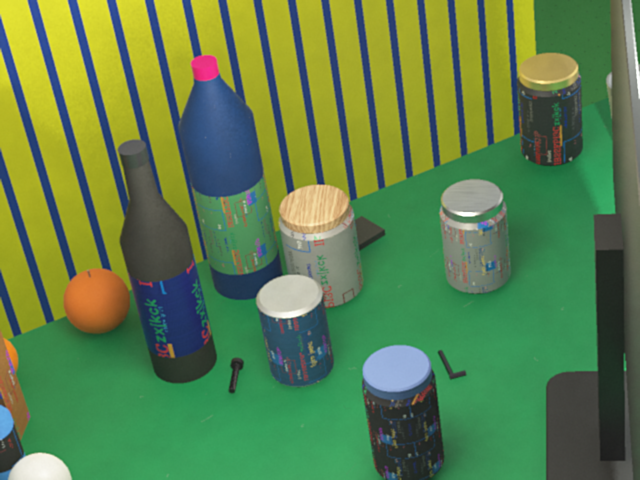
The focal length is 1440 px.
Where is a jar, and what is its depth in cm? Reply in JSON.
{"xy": [550, 109], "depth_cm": 185.1}
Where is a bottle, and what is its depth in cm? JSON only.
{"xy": [228, 185], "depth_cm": 166.6}
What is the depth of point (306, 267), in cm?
169.3
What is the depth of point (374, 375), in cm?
142.4
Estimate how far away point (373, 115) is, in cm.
228.6
